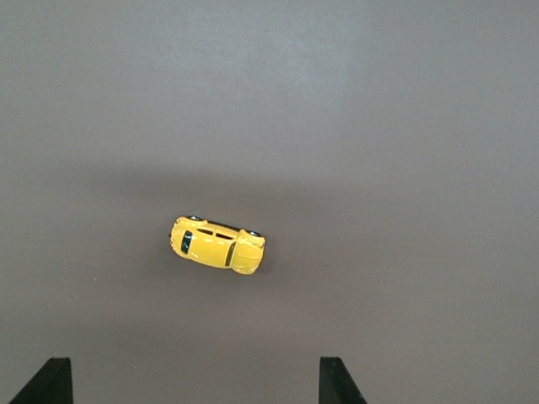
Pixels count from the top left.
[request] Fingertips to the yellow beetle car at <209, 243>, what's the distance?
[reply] The yellow beetle car at <209, 243> is 29.3 centimetres away.
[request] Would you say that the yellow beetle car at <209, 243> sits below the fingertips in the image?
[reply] No.
